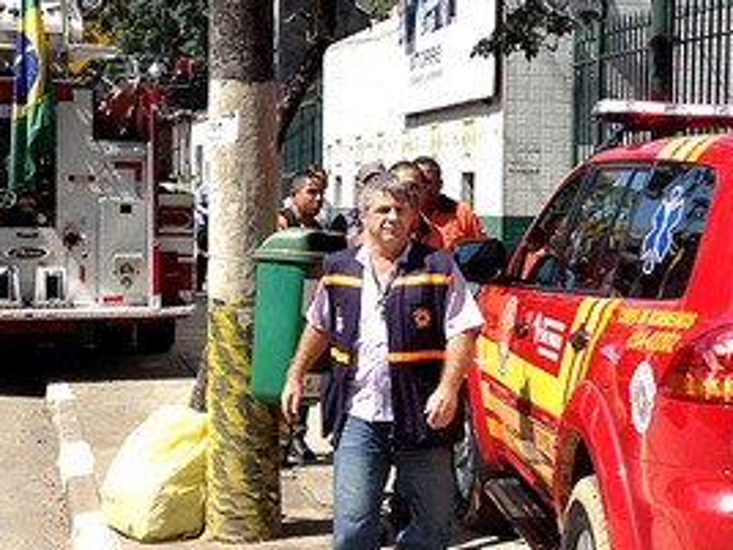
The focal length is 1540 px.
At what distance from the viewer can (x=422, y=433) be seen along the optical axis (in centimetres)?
535

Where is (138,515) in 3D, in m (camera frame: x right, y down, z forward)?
(-1.01, 1.07, 6.97)

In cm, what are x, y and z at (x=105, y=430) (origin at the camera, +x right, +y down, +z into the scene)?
(-166, 99, 1001)

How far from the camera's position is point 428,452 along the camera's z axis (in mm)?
5473

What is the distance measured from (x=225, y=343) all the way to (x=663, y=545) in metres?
3.45

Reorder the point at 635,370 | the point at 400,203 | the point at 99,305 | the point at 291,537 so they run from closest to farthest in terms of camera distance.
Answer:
the point at 635,370
the point at 400,203
the point at 291,537
the point at 99,305

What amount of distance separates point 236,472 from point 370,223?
6.31ft

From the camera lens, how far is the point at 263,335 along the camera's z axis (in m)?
6.52

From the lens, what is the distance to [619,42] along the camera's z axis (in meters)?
12.1

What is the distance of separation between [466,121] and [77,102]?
16.4 feet

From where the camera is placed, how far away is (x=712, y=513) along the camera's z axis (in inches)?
141

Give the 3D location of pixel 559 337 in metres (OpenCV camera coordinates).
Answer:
(0.63, 0.21, 4.98)

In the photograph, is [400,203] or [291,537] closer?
[400,203]

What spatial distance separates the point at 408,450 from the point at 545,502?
58 centimetres

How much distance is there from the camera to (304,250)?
641 cm

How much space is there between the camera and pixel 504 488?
20.2 ft

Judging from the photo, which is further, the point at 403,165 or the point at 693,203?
the point at 403,165

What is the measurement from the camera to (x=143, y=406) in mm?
10989

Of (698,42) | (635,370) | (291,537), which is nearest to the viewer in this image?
(635,370)

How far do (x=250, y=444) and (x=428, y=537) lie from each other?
1.37 m

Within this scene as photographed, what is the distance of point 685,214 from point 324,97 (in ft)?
78.2

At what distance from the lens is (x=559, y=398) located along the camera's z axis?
488 centimetres
